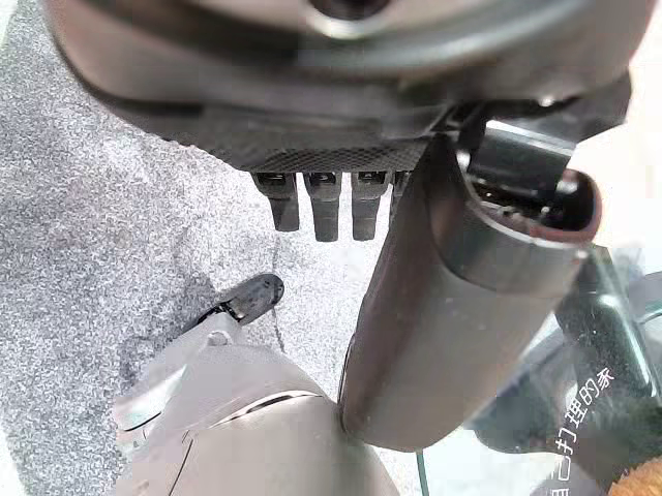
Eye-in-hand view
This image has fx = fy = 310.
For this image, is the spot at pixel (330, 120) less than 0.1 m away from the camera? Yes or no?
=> yes
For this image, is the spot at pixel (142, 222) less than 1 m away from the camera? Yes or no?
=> yes
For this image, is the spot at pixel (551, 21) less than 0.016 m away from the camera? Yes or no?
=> no
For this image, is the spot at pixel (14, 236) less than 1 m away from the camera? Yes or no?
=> yes
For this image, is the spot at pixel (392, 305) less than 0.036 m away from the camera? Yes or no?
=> no
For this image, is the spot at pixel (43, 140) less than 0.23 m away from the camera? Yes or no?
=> no
